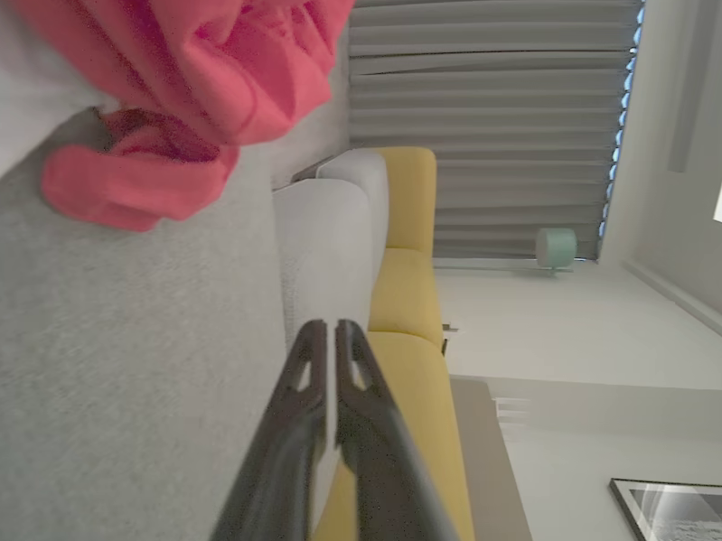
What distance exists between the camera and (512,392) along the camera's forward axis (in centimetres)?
205.7

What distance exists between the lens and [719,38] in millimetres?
2876

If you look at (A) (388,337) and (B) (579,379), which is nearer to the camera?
(A) (388,337)

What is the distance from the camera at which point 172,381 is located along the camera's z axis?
195 millimetres

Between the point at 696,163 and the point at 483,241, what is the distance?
58.09 inches

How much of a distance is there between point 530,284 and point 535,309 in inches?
18.19

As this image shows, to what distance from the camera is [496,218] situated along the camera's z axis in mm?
3738

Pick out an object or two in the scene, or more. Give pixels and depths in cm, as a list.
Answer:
- garment (173,53): 9.4 cm

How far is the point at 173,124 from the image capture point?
0.498ft

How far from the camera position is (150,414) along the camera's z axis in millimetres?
177

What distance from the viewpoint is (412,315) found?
1.940 metres

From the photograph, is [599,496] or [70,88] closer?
[70,88]

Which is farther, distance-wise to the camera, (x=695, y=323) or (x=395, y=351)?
(x=695, y=323)

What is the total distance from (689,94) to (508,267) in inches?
64.72

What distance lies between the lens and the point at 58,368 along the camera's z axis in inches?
5.14

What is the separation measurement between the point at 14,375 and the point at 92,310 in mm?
35

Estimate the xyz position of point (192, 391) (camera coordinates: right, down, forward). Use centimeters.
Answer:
(-8.4, 6.1, 21.3)

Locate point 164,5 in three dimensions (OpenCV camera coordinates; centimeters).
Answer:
(-3.8, -5.1, 8.5)
